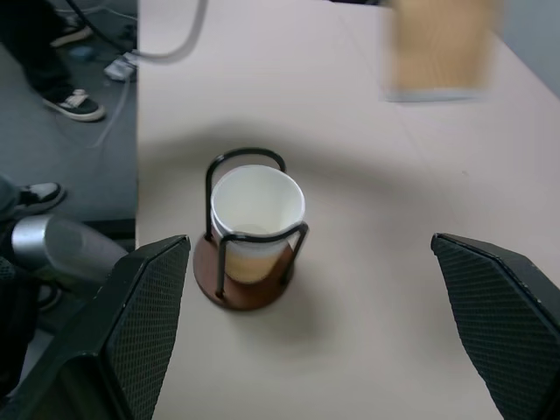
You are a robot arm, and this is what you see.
<question>Point (344, 340) or point (165, 276), which one's closer?</question>
<answer>Point (165, 276) is the nearer one.</answer>
<question>Tell me the distance from the viewpoint to point (497, 383).</question>
<answer>Estimated at 7.4 centimeters.</answer>
<question>Tell me which of point (206, 310) and point (48, 193) sits nearer to the lens.</question>
<answer>Point (206, 310) is in front.</answer>
